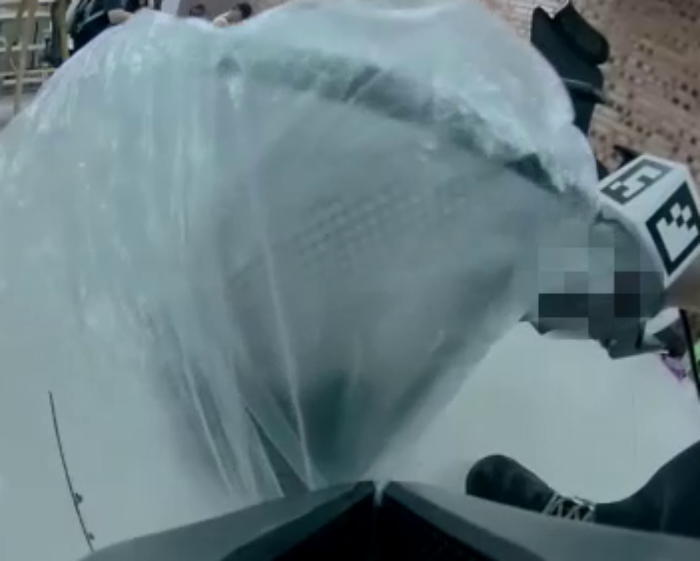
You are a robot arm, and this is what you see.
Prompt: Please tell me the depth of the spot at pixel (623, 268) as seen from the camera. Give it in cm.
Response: 17.6

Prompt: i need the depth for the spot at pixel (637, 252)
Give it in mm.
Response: 167

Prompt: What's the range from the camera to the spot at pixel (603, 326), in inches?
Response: 7.9

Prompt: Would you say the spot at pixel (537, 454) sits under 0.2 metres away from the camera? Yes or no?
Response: no

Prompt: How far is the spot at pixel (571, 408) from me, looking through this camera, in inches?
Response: 16.3

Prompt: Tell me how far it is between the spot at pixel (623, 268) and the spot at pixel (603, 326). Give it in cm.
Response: 5.5

